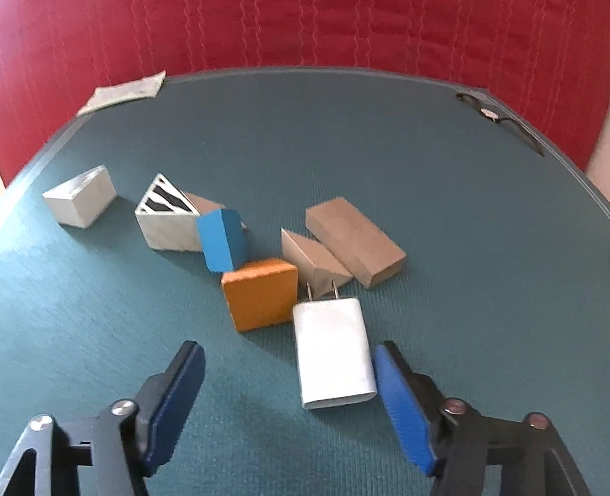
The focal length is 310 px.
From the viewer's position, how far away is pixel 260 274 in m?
0.119

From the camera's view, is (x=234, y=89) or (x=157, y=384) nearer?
(x=157, y=384)

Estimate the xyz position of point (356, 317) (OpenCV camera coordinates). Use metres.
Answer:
(0.022, 0.029, 0.126)

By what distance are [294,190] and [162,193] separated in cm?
9.5

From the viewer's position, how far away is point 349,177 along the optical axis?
0.777ft

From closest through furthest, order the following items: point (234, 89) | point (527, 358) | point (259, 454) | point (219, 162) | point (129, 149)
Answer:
point (259, 454), point (527, 358), point (219, 162), point (129, 149), point (234, 89)

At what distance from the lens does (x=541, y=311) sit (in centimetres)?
15.4

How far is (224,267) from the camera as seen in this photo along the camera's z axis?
0.143m

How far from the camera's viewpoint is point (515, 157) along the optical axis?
11.85 inches

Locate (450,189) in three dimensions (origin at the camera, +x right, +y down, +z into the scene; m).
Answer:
(0.122, -0.050, 0.236)

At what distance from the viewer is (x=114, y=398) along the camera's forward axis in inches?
4.43

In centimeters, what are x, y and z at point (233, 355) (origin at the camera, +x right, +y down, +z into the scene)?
(-3.3, 5.0, 13.5)

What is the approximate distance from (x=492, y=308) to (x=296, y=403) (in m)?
0.124

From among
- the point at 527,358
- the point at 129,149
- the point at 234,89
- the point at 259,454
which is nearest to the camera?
the point at 259,454

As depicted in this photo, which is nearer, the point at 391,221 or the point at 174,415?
the point at 174,415

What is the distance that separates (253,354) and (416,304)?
0.089 metres

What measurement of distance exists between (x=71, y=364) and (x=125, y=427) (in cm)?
10.1

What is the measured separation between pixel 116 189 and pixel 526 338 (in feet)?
1.047

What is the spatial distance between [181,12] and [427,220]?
0.531 metres

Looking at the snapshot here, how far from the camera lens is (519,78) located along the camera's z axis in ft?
1.585

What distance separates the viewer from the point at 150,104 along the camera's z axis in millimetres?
364

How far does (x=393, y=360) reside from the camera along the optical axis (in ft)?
0.318

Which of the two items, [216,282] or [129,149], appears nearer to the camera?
[216,282]
